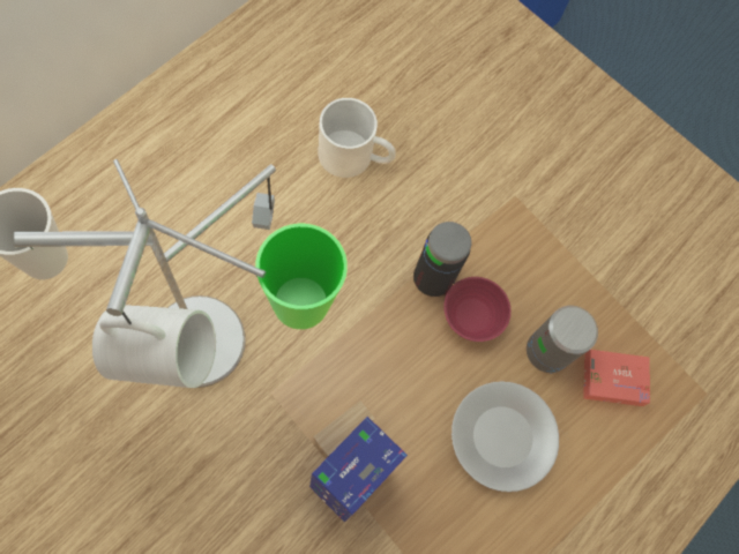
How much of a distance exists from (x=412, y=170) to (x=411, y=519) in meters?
0.520

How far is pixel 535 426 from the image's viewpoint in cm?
112.6

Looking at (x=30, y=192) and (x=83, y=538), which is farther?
(x=83, y=538)

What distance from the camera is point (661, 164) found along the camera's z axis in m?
1.294

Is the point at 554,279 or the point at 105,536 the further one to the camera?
the point at 554,279

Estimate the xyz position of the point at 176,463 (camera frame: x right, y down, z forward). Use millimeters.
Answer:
(-258, 248, 1077)

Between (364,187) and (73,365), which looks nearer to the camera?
(73,365)

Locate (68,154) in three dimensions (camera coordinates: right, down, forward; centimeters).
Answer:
(-45.2, -18.5, 121.4)

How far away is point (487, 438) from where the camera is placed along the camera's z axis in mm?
1118

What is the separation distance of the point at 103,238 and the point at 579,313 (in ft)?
2.022

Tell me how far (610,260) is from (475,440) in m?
0.353

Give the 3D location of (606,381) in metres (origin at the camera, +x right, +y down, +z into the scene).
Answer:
(0.334, 0.147, 1.137)

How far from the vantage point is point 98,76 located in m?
1.176

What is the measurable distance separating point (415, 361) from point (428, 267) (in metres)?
0.148

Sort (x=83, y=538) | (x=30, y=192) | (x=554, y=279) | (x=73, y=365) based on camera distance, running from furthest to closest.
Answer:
(x=554, y=279) → (x=73, y=365) → (x=83, y=538) → (x=30, y=192)

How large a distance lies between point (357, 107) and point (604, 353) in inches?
19.88

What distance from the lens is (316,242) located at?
2.496 ft

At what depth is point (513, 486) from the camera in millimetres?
1086

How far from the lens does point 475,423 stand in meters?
1.123

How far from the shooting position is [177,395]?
110.7 centimetres

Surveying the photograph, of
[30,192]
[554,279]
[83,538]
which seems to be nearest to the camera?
[30,192]

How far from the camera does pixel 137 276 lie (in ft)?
3.803

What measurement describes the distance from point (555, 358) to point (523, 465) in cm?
15.6
